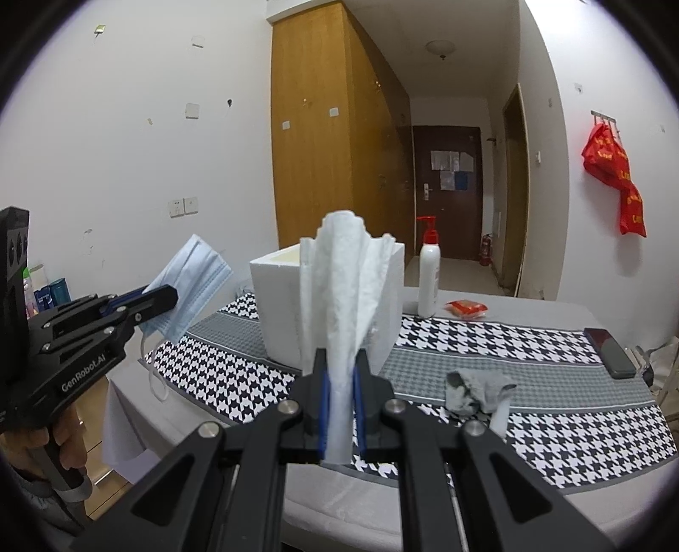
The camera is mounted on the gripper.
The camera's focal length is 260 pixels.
The distance from the camera to the spot at pixel (302, 438) is 0.07 metres.
The range from the camera to the spot at pixel (549, 265) is 1.22 metres.
The camera depth at the spot at pixel (523, 136) is 1.77 metres.
Comparing the spot at pixel (303, 152) with the spot at pixel (486, 365), the object at greater depth is the spot at pixel (303, 152).
